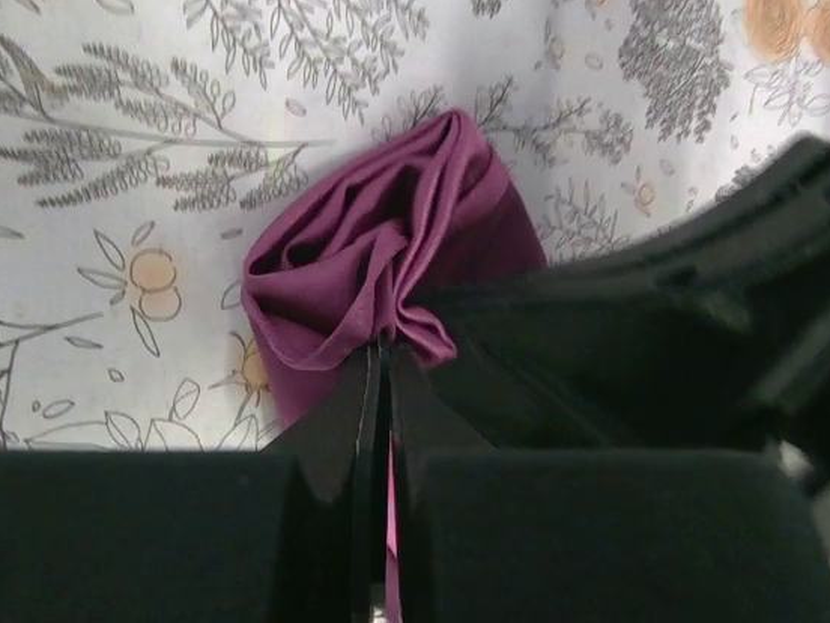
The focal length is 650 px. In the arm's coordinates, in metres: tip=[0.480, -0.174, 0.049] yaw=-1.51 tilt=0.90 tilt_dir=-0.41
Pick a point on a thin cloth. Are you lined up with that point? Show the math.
Thin cloth: pixel (412, 223)
Spot straight below the gripper: (326, 326)
Offset right in the image ≈ 0.015 m
Offset up in the image ≈ 0.029 m
Image right, in the arm's axes = (cos(yaw), sin(yaw)) = (cos(-1.51), sin(-1.51)) = (0.061, -0.998)
Image up, in the arm's axes = (-sin(yaw), cos(yaw)) = (0.998, 0.061)
Move = offset right × image right + offset up × image up = 0.015 × (0.061, -0.998) + 0.029 × (0.998, 0.061) = (0.030, -0.013) m
New position = tip + move = (0.480, -0.174) + (0.030, -0.013) = (0.510, -0.187) m
Length of the move = √(0.030² + (-0.013)²) = 0.033 m
Lined up (within 0.02 m)? 0.033 ≥ 0.02, so no
